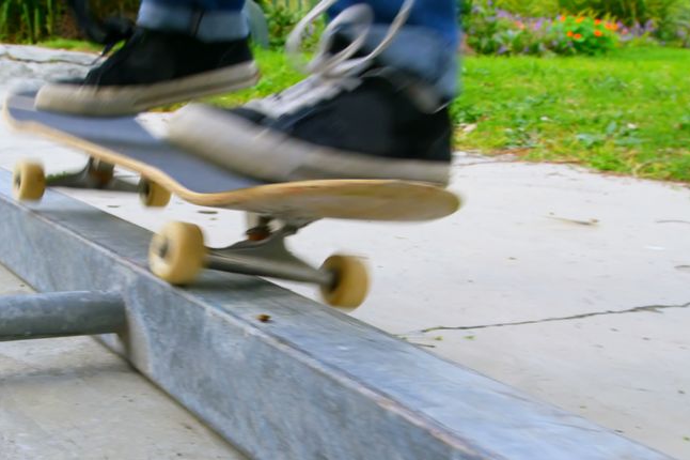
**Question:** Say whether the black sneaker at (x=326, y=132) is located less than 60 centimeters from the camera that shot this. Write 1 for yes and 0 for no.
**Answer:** 0

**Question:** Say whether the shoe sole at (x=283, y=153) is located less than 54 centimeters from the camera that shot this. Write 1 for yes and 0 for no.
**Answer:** 0

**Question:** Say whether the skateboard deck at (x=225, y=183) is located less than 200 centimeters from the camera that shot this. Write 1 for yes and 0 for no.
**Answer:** 1

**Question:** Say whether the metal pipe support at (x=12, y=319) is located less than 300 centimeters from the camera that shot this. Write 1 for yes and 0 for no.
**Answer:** 1

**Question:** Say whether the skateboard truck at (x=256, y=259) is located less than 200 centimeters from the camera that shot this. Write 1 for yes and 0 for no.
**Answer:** 1

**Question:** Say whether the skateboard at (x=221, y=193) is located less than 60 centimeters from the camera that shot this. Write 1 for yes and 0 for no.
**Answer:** 0

